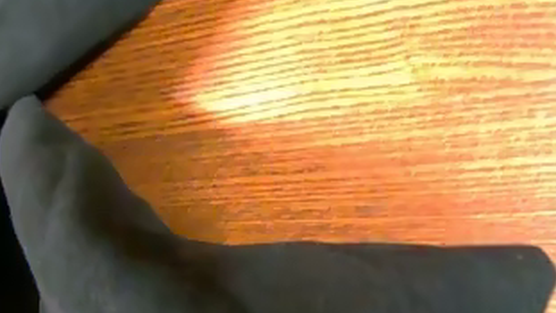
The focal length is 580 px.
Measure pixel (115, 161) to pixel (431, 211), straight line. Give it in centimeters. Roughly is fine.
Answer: 12 centimeters
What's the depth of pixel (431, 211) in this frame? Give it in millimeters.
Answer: 205 millimeters
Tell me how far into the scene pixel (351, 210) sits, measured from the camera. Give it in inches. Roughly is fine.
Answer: 8 inches
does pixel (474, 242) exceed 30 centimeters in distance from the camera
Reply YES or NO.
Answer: NO
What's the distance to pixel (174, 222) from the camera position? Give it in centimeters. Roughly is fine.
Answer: 23 centimeters
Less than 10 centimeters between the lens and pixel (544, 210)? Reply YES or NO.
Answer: NO
